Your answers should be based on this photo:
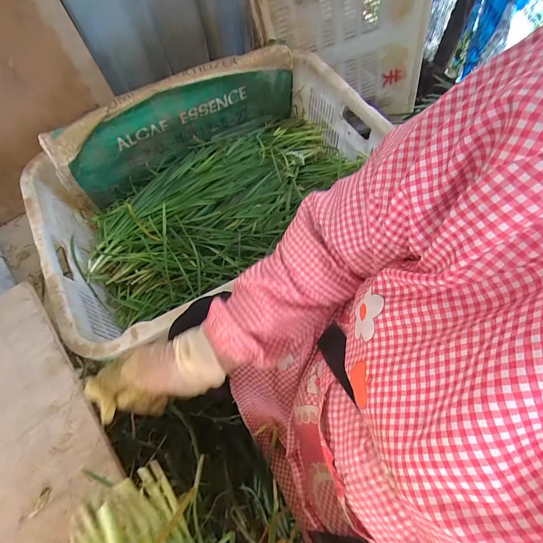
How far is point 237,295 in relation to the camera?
13.87 inches

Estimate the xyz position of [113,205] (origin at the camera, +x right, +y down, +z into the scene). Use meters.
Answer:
(-0.375, -0.157, 0.791)

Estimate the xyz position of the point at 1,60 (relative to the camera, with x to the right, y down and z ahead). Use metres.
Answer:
(-0.609, -0.475, 0.749)

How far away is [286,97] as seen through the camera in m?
0.798

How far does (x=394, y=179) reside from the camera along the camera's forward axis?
9.10 inches

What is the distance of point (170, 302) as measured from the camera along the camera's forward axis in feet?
2.191

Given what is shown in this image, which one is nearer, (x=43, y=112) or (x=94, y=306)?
(x=94, y=306)

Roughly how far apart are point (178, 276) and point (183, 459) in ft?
1.113

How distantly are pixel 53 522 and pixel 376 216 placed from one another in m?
0.486

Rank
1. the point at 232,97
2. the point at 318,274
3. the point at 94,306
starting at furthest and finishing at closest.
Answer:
the point at 232,97 → the point at 94,306 → the point at 318,274

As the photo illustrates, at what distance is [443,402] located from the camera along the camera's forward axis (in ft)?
0.561

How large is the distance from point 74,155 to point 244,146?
1.155 feet

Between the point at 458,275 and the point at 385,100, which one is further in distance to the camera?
the point at 385,100

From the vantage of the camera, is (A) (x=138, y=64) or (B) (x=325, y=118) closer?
(B) (x=325, y=118)

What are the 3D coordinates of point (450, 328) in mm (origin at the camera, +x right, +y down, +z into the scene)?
(105, 34, 196)

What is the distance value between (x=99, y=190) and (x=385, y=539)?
783mm

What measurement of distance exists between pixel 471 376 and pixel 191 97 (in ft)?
2.399

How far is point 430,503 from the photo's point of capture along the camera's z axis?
16.4 cm

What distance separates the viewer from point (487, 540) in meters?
0.144

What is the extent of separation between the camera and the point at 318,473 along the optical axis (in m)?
0.361

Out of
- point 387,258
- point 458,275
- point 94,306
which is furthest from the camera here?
point 94,306

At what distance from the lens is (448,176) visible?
0.594 ft
